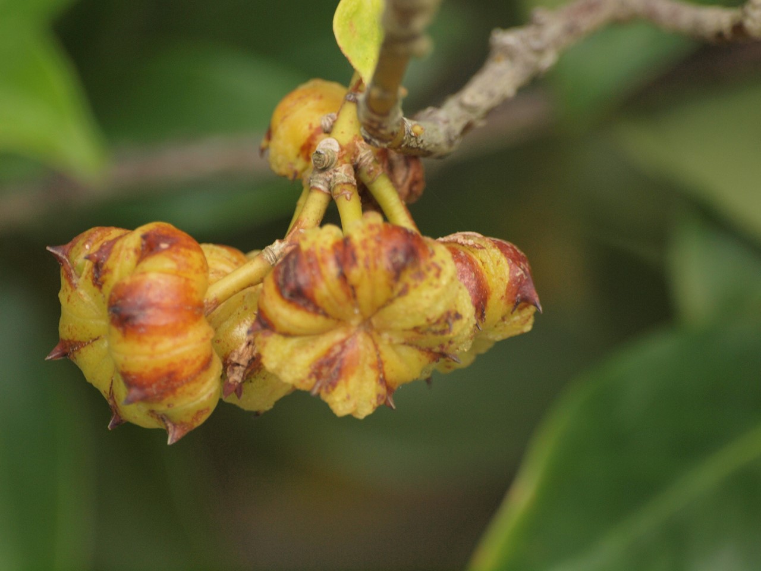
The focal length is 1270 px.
- range the star-shaped seed pod at (361, 313) to the cluster of fruit at (296, 309): 6 mm
- the star-shaped seed pod at (361, 313) grip opening: 19 mm
- the cluster of fruit longest visible dimension: 42 mm
